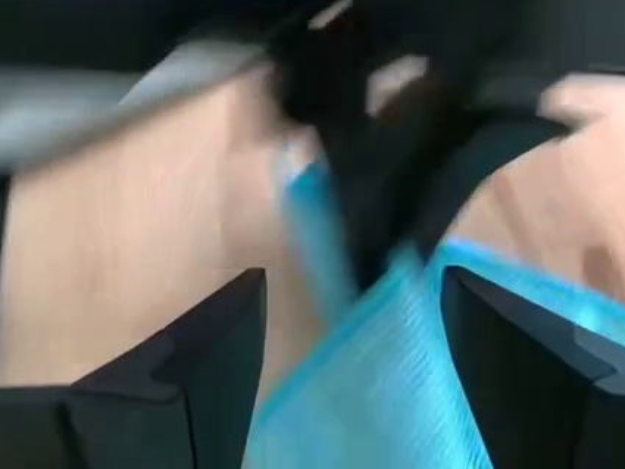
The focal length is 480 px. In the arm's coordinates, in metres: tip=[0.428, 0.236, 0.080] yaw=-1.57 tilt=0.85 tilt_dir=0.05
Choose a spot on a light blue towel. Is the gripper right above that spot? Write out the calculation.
Light blue towel: pixel (366, 409)
Where the gripper would land: (349, 354)
Error right in the image: about 0.005 m
Error up in the image: about -0.019 m
Image right, in the arm's axes = (cos(yaw), sin(yaw)) = (cos(-1.57), sin(-1.57)) = (0.001, -1.000)
Image up, in the arm's axes = (-sin(yaw), cos(yaw)) = (1.000, 0.001)
Move = error right * image right + error up * image up = 0.005 * (0.001, -1.000) + (-0.019) * (1.000, 0.001) = (-0.019, -0.005) m
Goal = tip + move = (0.428, 0.236) + (-0.019, -0.005) = (0.409, 0.231) m
Distance to move = sqrt((-0.019)^2 + (-0.005)^2) = 0.01965 m
Lined up (within 0.02 m)? 0.01965 < 0.02, so yes
